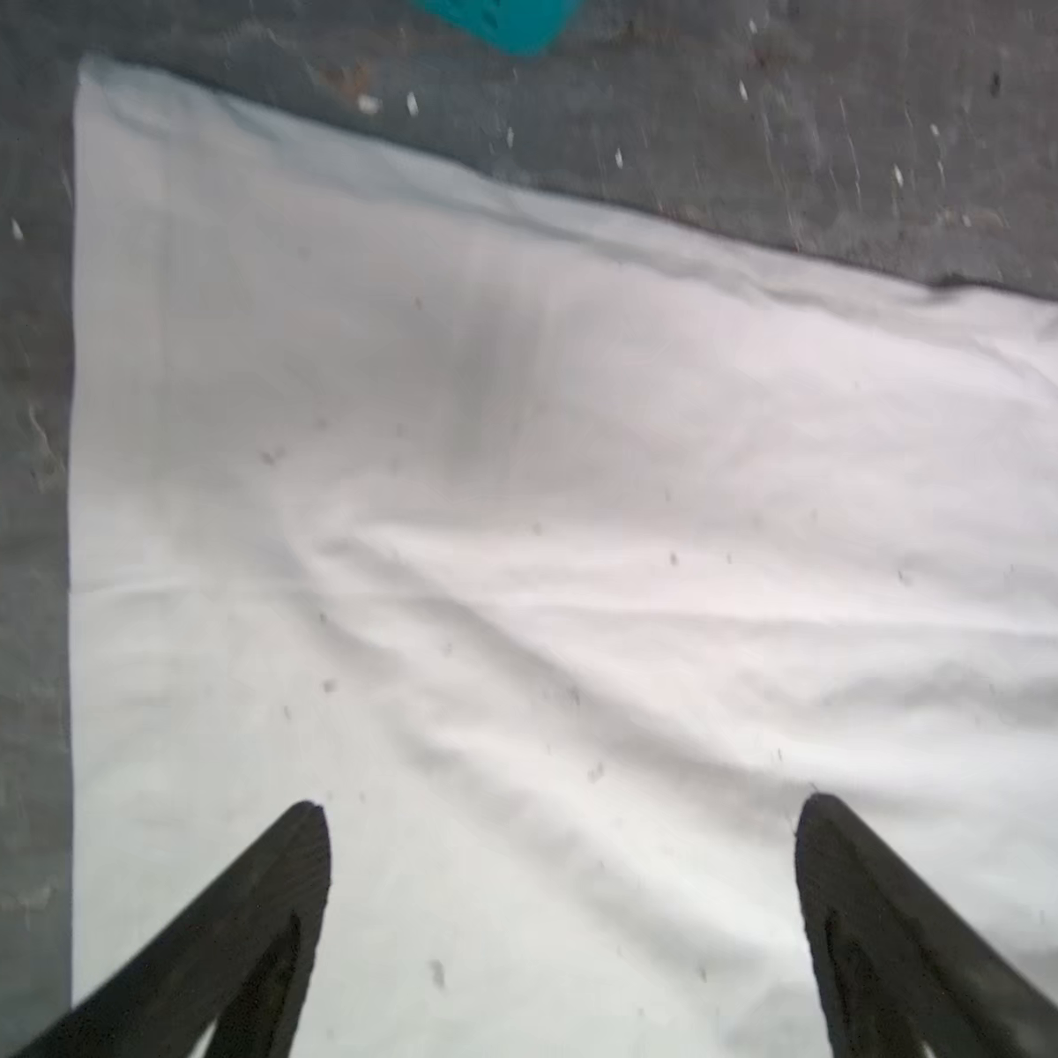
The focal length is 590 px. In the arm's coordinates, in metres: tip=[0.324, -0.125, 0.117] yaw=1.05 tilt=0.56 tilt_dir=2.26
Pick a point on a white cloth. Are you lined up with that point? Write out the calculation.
White cloth: pixel (586, 526)
Where the gripper would land: (489, 690)
Offset right in the image ≈ 0.034 m
Offset up in the image ≈ 0.052 m
Image right, in the arm's axes = (cos(yaw), sin(yaw)) = (cos(1.05), sin(1.05)) = (0.498, 0.867)
Image up, in the arm's axes = (-sin(yaw), cos(yaw)) = (-0.867, 0.498)
Move = offset right × image right + offset up × image up = 0.034 × (0.498, 0.867) + 0.052 × (-0.867, 0.498) = (-0.028, 0.055) m
Target = tip + move = (0.324, -0.125) + (-0.028, 0.055) = (0.296, -0.070) m
Distance to move = √((-0.028)² + 0.055²) = 0.062 m
Lined up (within 0.02 m)? 0.062 ≥ 0.02, so no
